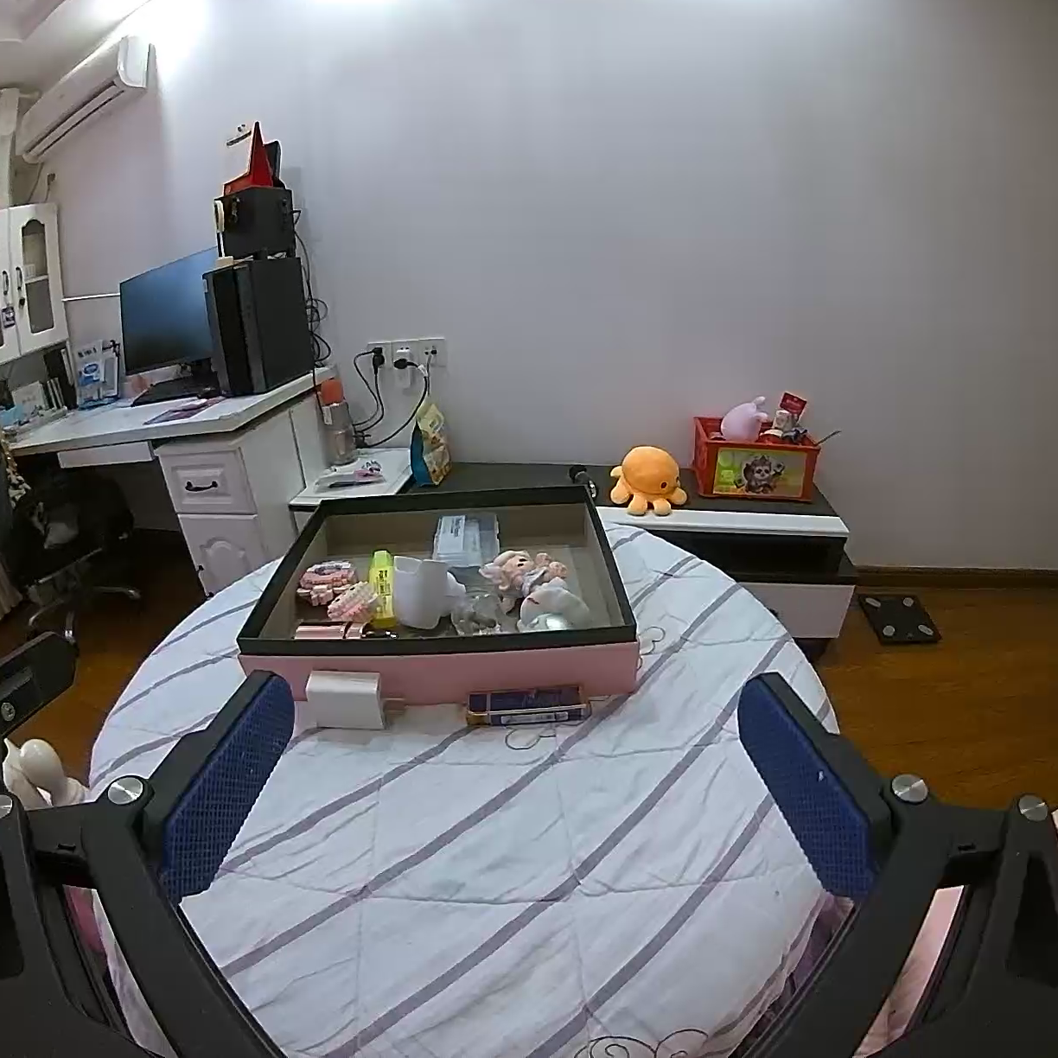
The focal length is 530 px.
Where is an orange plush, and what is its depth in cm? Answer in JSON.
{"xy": [648, 474], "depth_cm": 125.9}
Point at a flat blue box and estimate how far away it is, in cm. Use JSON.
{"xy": [529, 703], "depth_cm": 33.9}
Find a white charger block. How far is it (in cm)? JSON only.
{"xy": [346, 698], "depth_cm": 32.5}
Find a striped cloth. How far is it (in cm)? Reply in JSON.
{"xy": [522, 841], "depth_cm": 25.6}
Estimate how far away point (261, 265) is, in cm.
118.2
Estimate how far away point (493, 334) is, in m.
1.457
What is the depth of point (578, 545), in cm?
53.5
